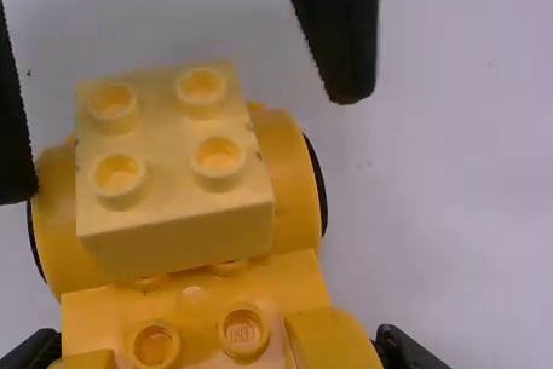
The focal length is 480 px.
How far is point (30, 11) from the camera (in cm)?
16.9
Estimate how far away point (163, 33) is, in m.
0.159
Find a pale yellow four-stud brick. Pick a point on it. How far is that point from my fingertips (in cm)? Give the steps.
Where the fingertips would meet: at (216, 355), depth ≈ 9.5 cm
Pale yellow four-stud brick: at (176, 235), depth ≈ 8.0 cm
Ahead = object depth - fingertip depth = 8.0 - 9.5 = -1.5 cm
Right of the fingertips ≈ -0.7 cm
Down from the fingertips ≈ -2.6 cm
Straight-line distance = √(ahead² + right² + down²) = √((-1.5)² + (-0.7)² + (-2.6)²) = 3.1 cm
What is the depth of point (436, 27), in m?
0.155
